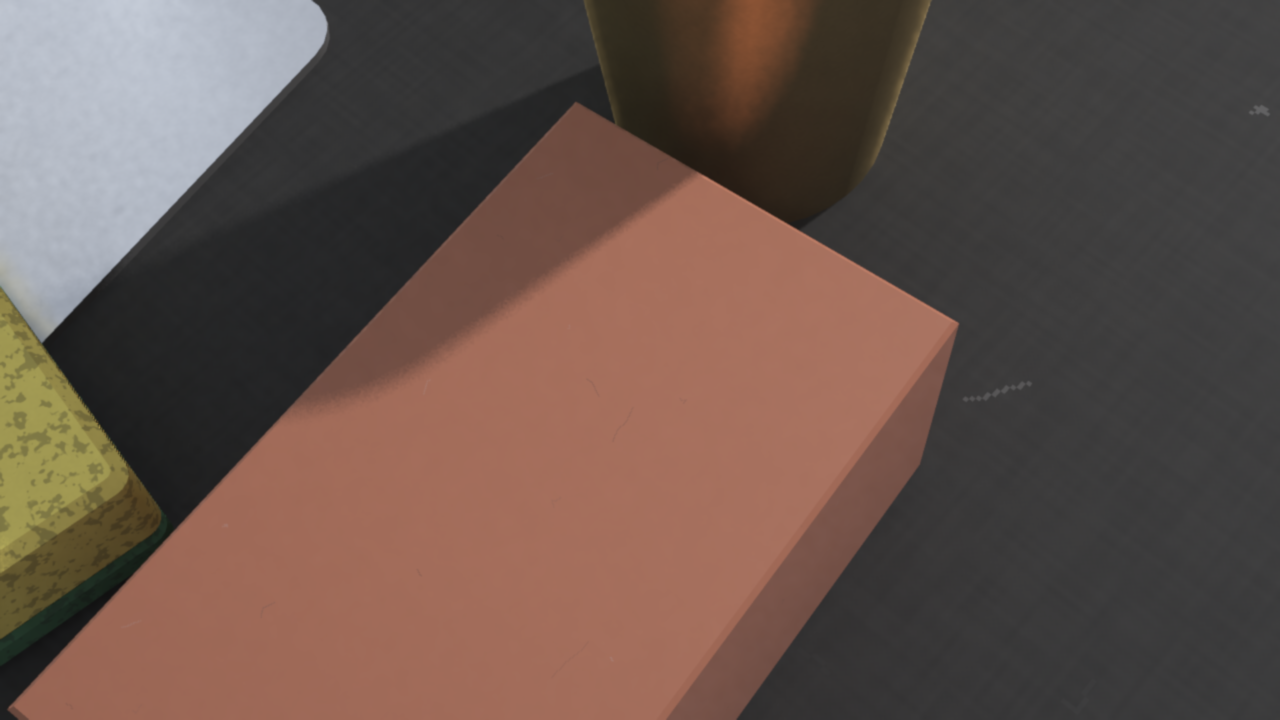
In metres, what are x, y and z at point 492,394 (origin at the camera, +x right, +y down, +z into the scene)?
(-0.020, 0.005, 0.212)

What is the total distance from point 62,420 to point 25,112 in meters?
0.089

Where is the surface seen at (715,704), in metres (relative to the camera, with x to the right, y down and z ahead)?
(0.010, 0.047, 0.214)

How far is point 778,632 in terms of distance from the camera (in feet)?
0.743

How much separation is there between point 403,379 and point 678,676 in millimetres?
56

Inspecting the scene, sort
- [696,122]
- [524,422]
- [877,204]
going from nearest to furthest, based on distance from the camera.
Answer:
[524,422], [696,122], [877,204]

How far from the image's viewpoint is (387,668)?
19.4cm

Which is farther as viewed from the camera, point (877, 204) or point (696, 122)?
point (877, 204)

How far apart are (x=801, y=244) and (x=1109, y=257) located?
0.261ft

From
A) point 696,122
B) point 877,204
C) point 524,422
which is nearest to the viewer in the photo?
point 524,422

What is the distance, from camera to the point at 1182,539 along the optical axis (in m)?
0.249

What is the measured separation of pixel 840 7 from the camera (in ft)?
0.731

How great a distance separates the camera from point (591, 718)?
0.624 feet

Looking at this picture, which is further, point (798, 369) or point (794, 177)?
point (794, 177)

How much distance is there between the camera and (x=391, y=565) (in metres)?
0.201

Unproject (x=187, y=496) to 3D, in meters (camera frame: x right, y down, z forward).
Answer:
(-0.075, 0.023, 0.259)

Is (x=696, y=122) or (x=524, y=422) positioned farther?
(x=696, y=122)

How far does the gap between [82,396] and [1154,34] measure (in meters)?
0.208

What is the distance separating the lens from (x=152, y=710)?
19.3cm

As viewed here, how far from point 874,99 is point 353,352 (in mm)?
96

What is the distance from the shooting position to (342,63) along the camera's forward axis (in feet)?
0.992

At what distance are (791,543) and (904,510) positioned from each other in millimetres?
58

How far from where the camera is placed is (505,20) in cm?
30.6
